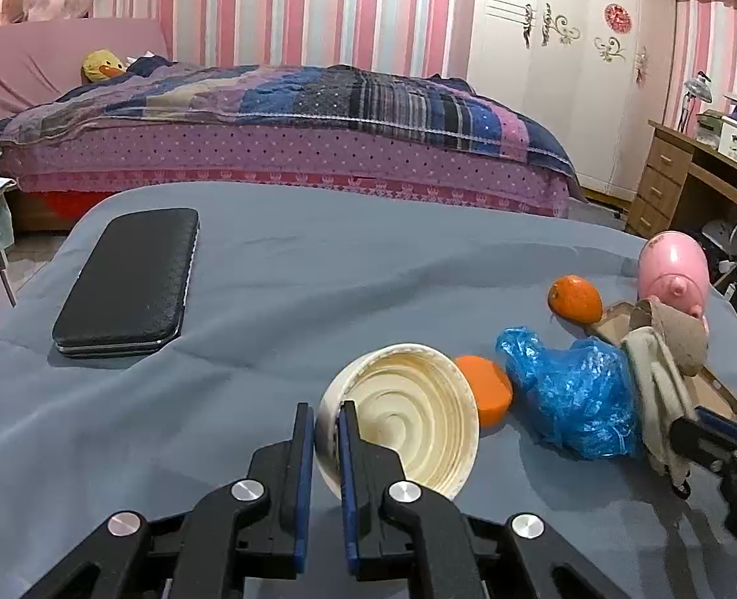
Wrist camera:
- What depth does the camera see the spot at pixel 330,350 at?
- Around 8.4 in
- distance from camera to the spot at pixel 398,497?
- Around 2.8 in
- How much distance separates the camera from the spot at pixel 296,23?
- Around 95.0 in
- I wonder if the spot at pixel 190,174 is further away from the camera than the spot at pixel 435,317. Answer yes or no.
- Yes
- Need depth of the spot at pixel 599,116 from the camera.
- Around 86.3 in
- Is the separation between the spot at pixel 97,69 and the camera under 30 in? Answer yes or no.
- No
- Between the spot at pixel 398,497 and the spot at pixel 330,350, how far is it?
- Around 5.7 in
